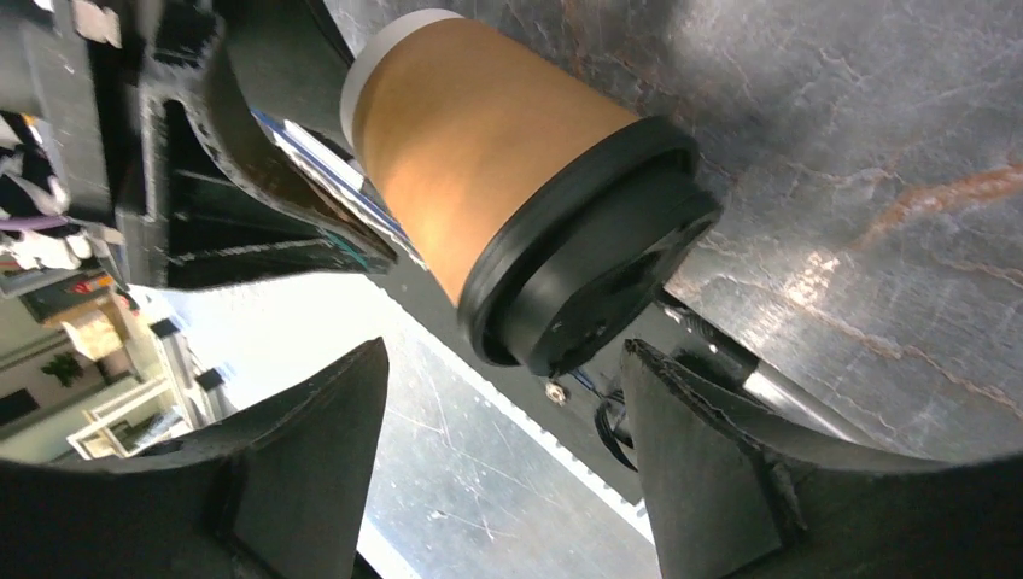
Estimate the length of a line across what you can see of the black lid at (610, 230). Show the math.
Actual span: about 7.0 cm
Edge pixels: (483, 358), (694, 146)
Apparent span = sqrt((694 - 483)^2 + (358 - 146)^2) = 299 px
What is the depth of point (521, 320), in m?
0.116
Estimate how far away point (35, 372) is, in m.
4.596
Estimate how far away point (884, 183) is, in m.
0.139
